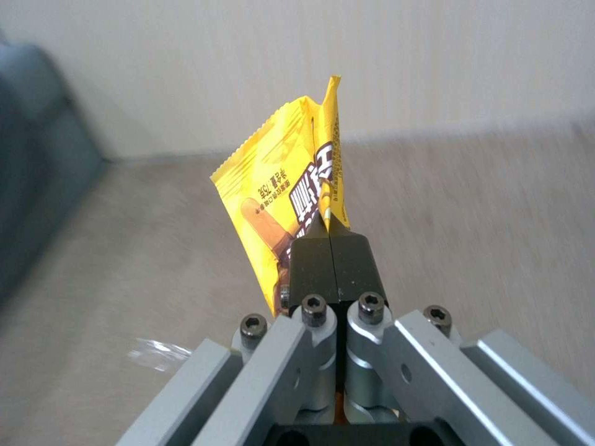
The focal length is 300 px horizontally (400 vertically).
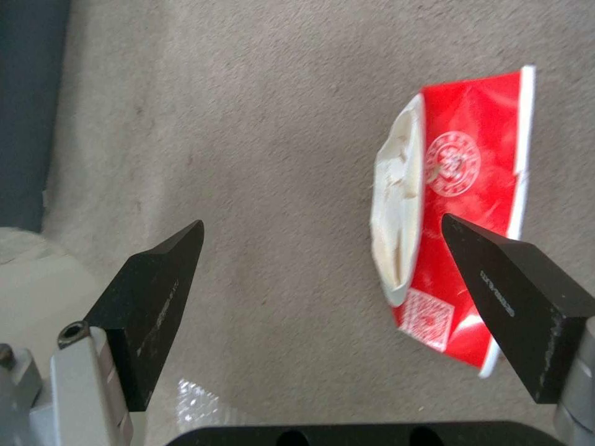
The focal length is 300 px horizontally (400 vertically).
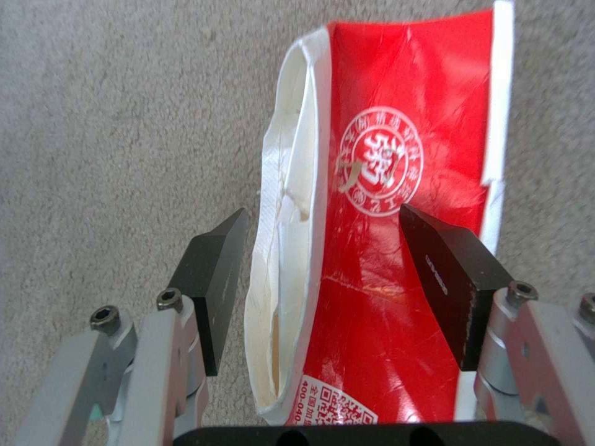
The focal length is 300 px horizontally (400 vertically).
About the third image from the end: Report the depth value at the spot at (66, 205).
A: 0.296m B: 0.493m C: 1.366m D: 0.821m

D

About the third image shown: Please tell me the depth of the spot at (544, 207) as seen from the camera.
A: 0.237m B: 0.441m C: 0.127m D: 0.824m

C

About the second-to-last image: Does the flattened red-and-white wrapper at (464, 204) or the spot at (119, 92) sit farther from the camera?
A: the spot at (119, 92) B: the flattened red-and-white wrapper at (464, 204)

A

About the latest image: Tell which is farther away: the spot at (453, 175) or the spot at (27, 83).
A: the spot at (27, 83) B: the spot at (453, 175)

A

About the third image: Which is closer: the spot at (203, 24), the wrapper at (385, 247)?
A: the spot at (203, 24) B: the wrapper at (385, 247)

B

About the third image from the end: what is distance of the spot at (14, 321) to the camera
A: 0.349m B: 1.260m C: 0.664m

C

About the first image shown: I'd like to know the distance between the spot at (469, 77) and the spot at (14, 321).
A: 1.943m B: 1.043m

B

